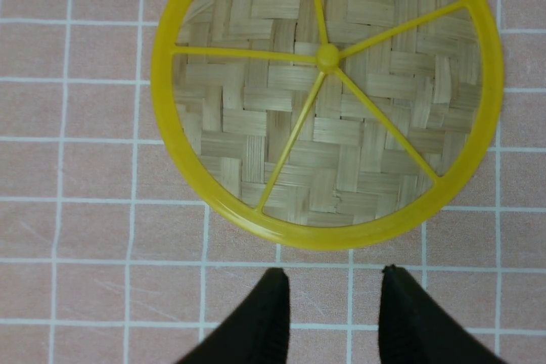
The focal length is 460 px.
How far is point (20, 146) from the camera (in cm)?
29.4
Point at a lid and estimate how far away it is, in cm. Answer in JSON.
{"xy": [329, 127], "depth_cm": 26.9}
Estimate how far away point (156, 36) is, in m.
0.28
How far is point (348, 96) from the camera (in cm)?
26.7
